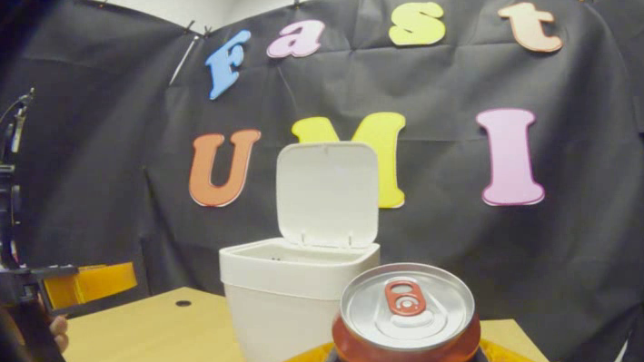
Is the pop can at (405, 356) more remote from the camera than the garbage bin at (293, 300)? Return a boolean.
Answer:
false
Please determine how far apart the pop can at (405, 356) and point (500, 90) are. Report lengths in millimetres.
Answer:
They're about 844 mm apart.
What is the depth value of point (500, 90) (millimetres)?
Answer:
The camera is 680 mm from point (500, 90).
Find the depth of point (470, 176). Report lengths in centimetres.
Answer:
Somewhere near 67.9 cm.
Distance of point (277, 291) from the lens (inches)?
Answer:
Approximately 13.0 in.
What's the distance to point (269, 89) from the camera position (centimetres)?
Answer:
The camera is 102.8 cm from point (269, 89).
